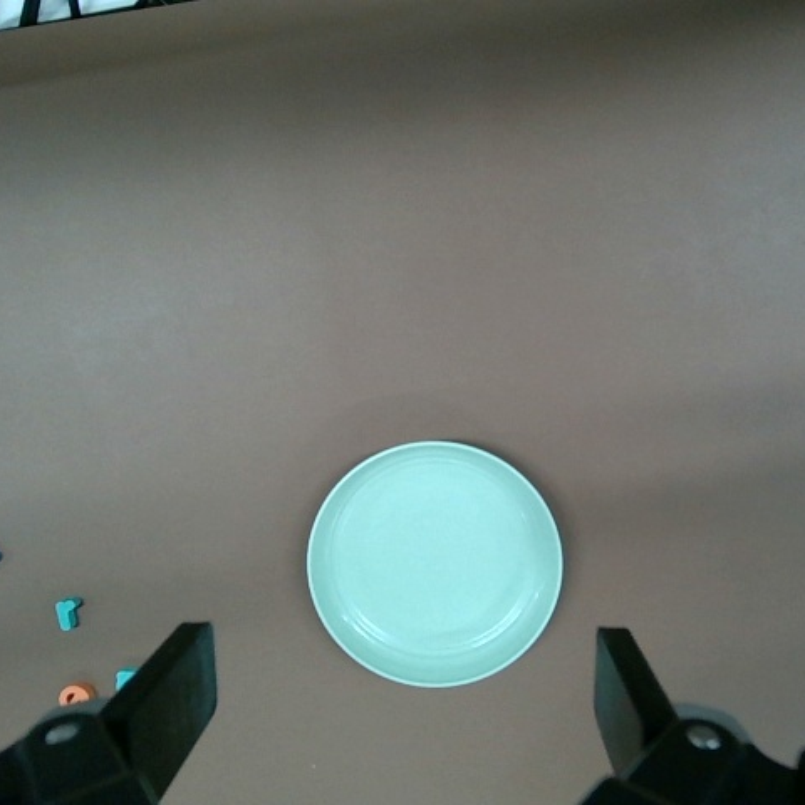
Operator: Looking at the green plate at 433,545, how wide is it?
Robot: roughly 19.7 cm
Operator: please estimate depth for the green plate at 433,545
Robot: Looks like 52.2 cm.
